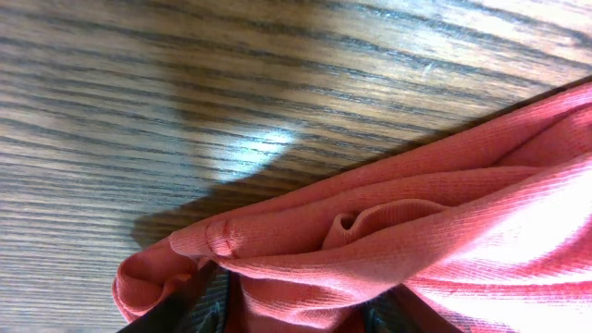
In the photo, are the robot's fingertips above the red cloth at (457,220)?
no
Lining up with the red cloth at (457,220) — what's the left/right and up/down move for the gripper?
3.5cm right, 3.5cm up
